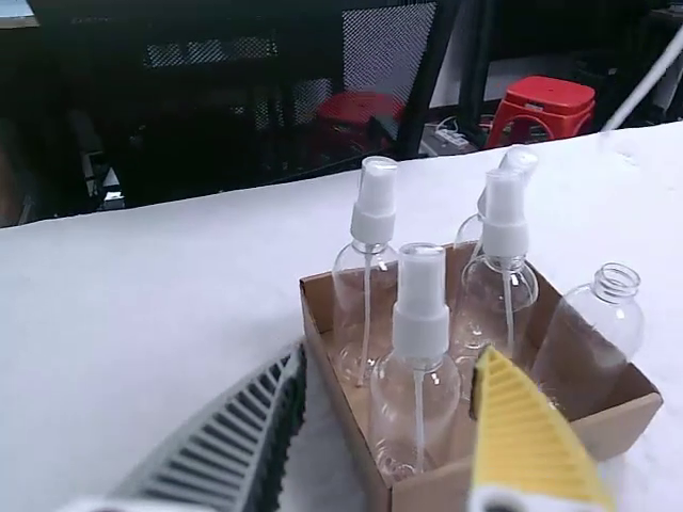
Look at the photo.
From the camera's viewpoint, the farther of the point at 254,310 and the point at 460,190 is the point at 460,190.
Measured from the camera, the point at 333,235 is 46.0 cm away.
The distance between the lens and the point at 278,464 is 9.4 cm.
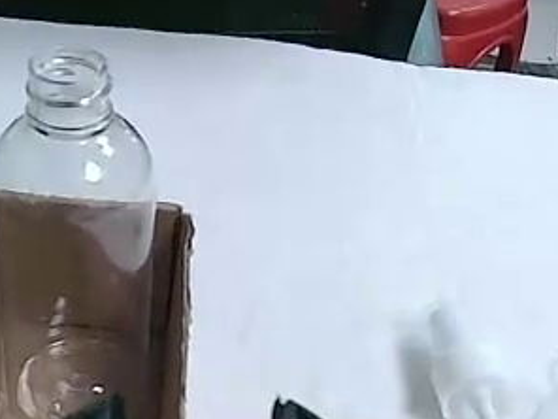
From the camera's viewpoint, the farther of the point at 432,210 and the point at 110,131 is the point at 432,210.
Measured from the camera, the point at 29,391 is 25.5 cm away.
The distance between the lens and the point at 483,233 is 38.5 cm.
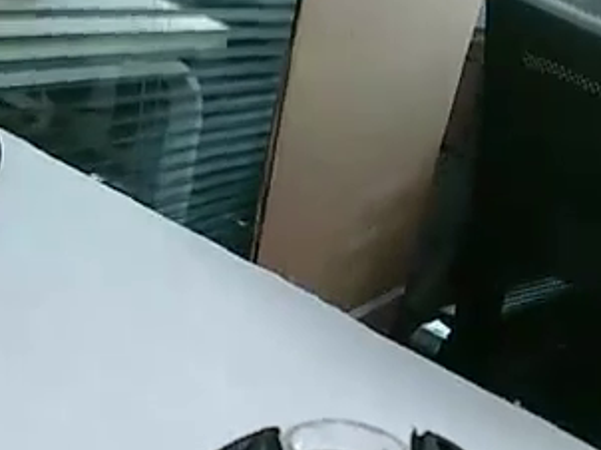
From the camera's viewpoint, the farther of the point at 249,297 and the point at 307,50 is the point at 307,50.
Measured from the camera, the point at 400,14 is 161.0 cm away.
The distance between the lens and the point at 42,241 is 55.1 cm.
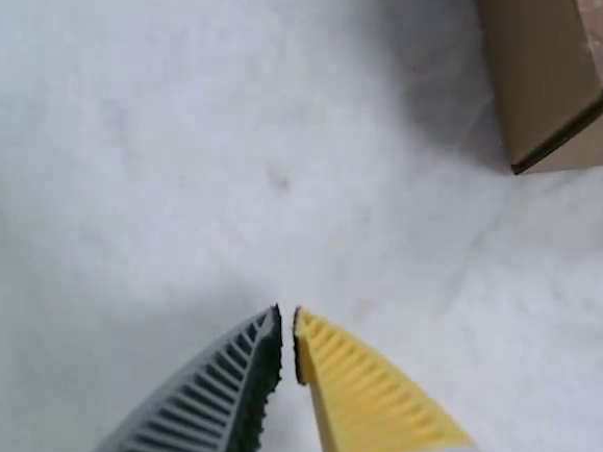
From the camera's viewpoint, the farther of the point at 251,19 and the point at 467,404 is the point at 251,19.
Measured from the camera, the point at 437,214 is 15.2 cm away.
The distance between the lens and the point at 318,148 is 15.7 cm.
